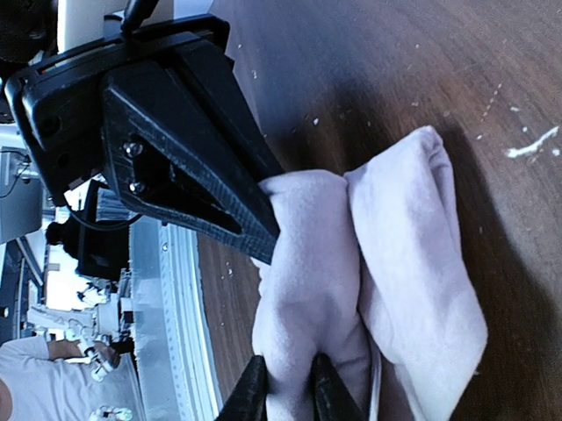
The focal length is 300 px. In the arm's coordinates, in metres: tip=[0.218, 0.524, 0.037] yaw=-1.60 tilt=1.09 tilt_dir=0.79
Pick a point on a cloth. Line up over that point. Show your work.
Cloth: pixel (405, 287)
Where the gripper would land: (337, 357)
Error right in the picture ≈ 0.043 m
Error up in the picture ≈ 0.027 m
Picture right, in the arm's axes = (cos(yaw), sin(yaw)) = (cos(-1.60), sin(-1.60)) = (-0.029, -1.000)
Picture up, in the arm's axes = (-sin(yaw), cos(yaw)) = (1.000, -0.029)
Move = error right × picture right + error up × picture up = 0.043 × (-0.029, -1.000) + 0.027 × (1.000, -0.029) = (0.026, -0.044) m
Target = tip + move = (0.218, 0.524) + (0.026, -0.044) = (0.244, 0.480) m
Distance to move = √(0.026² + (-0.044)²) = 0.051 m
Lined up already (within 0.02 m)? 0.051 ≥ 0.02, so no
